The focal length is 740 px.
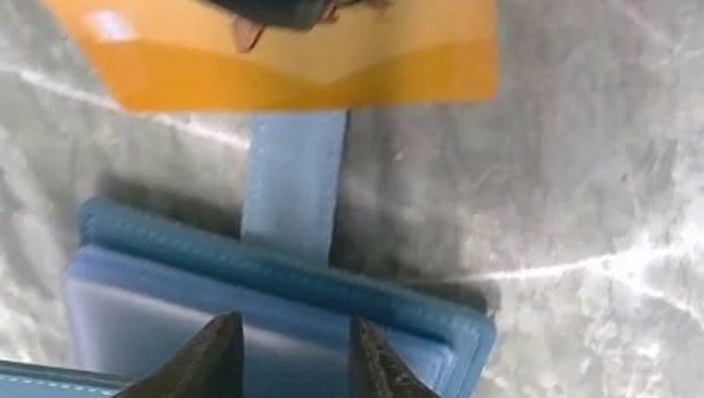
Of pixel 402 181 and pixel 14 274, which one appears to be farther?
pixel 14 274

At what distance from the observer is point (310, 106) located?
159 mm

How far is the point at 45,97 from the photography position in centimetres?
17.5

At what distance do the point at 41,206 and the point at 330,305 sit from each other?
0.08 metres

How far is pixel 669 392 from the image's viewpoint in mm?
176

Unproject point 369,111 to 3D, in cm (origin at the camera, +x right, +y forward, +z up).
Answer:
(0.4, 16.0, 1.9)

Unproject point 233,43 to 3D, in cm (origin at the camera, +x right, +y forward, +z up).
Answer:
(-2.4, 14.8, 3.1)

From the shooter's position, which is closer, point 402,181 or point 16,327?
point 402,181

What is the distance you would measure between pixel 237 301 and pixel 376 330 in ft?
0.16

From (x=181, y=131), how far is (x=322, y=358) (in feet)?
0.20

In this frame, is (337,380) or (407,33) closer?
(407,33)

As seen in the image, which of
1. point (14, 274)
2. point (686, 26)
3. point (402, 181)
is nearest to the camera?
point (686, 26)

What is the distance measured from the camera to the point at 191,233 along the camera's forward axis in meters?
0.17

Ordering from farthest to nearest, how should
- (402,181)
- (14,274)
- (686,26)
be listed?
(14,274) > (402,181) > (686,26)

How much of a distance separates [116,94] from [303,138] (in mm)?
43

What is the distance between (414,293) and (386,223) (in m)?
0.02

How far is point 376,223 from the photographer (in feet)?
0.56

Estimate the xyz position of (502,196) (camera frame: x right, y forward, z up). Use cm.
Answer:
(3.3, 16.3, 0.0)

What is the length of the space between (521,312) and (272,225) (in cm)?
6.2

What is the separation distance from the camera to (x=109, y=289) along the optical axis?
6.73 inches

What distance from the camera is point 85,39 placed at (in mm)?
154

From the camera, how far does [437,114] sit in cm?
15.7

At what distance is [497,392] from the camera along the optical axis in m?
0.19
